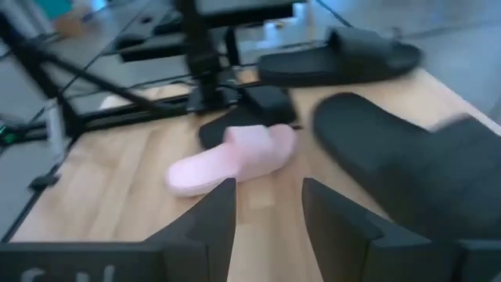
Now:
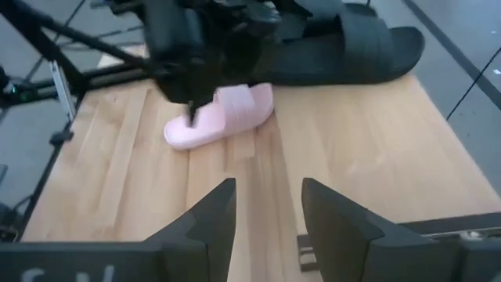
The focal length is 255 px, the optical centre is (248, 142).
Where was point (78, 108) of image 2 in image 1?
[70, 150]
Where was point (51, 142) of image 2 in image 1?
[31, 186]
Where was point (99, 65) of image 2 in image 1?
[101, 107]
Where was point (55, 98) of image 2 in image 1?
[45, 140]
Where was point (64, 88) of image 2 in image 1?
[59, 128]
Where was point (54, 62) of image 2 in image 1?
[54, 99]
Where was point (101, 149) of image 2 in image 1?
[89, 195]
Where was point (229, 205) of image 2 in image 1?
on the gripper
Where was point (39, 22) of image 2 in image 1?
[45, 58]
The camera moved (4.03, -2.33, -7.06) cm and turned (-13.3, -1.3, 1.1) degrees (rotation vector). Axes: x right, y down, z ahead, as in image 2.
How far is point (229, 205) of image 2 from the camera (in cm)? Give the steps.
In image 1: it moves with the camera, so can't triangulate
Depth ≈ 8.2 cm
